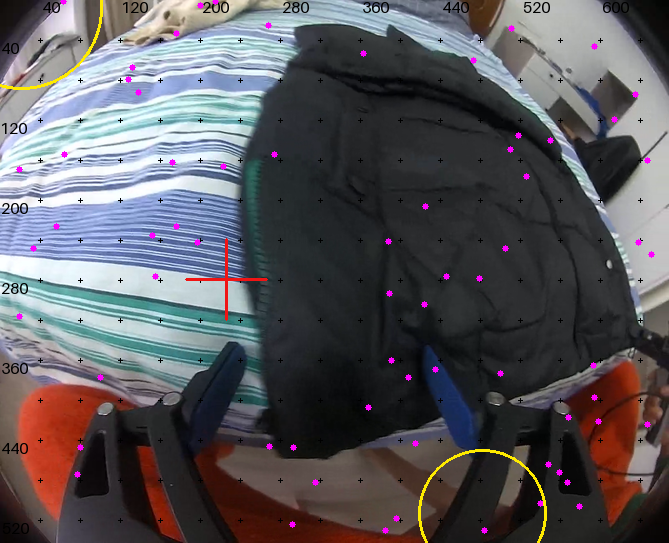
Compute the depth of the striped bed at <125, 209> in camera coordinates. approximately 12.3 centimeters
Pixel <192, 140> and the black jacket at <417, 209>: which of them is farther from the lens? pixel <192, 140>
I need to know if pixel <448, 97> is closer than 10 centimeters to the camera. no
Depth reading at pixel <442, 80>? approximately 20.5 centimeters
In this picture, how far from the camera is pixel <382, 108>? approximately 18.6 centimeters
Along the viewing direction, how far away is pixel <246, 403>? approximately 11.1 centimeters
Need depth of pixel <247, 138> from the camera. approximately 16.2 centimeters
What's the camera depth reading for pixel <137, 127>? approximately 15.2 centimeters
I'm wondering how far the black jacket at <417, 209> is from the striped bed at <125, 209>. approximately 18.2 centimeters
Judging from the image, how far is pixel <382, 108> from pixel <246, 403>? approximately 23.7 centimeters
